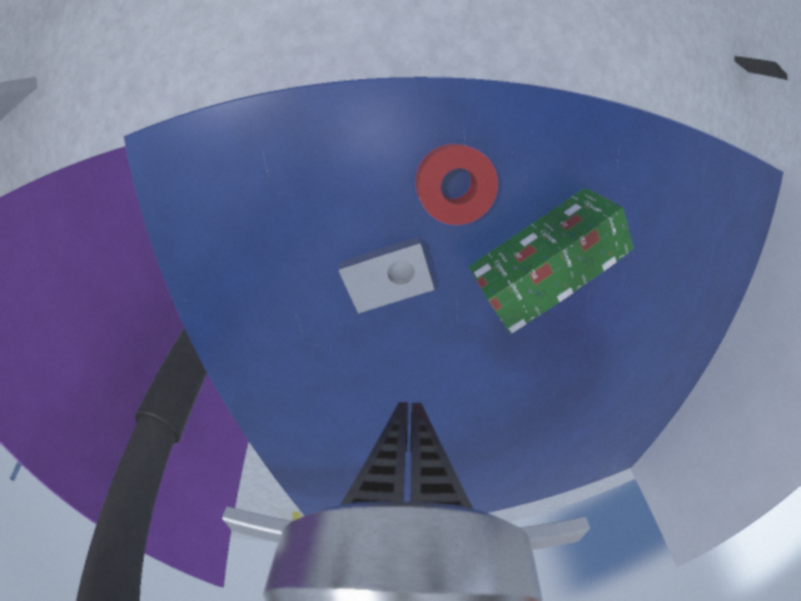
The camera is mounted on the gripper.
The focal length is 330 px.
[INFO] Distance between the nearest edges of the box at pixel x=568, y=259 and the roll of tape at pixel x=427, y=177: 2 inches
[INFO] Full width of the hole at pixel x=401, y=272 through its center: 1 inch
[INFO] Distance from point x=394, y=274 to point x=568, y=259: 6 inches
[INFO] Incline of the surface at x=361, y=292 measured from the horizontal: 0 degrees
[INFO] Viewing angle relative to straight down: 34 degrees
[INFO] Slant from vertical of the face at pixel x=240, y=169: 90 degrees
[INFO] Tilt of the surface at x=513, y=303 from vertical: 90 degrees
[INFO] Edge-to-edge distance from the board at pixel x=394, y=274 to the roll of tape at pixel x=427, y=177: 1 inch
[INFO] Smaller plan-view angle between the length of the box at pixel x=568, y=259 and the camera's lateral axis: 36 degrees
